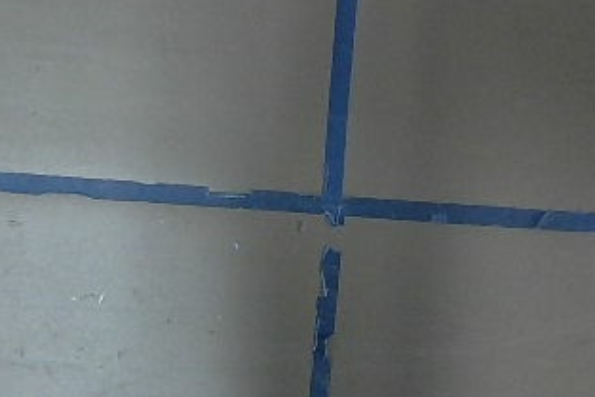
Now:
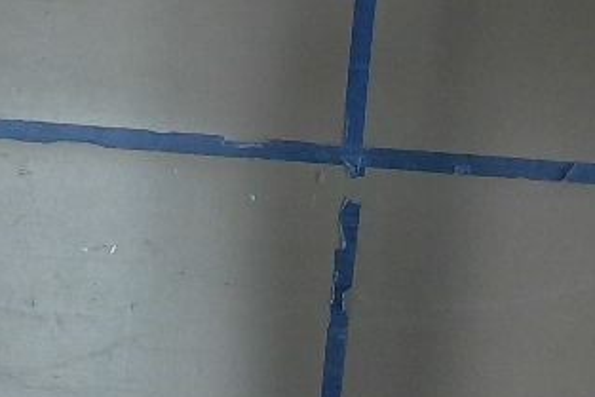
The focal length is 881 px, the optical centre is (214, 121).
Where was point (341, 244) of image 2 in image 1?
[322, 291]
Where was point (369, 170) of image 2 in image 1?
[348, 219]
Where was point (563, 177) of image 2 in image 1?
[535, 224]
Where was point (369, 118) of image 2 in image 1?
[348, 169]
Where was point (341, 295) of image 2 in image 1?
[323, 342]
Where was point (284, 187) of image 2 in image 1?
[267, 236]
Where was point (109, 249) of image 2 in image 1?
[97, 298]
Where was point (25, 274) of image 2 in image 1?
[15, 323]
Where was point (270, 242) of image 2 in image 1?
[254, 290]
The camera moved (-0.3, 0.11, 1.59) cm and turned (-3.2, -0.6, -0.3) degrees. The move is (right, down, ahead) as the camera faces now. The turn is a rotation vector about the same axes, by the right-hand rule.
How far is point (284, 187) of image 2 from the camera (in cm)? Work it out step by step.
Same point in image 1: (267, 236)
Lens distortion: small
Without the rotation = (267, 236) rotated by (3.2, 0.6, 0.3) degrees = (275, 187)
Disparity in x = 275 − 284 = -9 px, too small to triangulate
Depth by eye ≈ 42.7 cm
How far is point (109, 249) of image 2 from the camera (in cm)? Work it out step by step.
Same point in image 1: (97, 298)
Lens distortion: small
Without the rotation = (97, 298) rotated by (3.2, 0.6, 0.3) degrees = (107, 247)
Disparity in x = 107 − 109 = -2 px, too small to triangulate
Depth by eye ≈ 43.3 cm
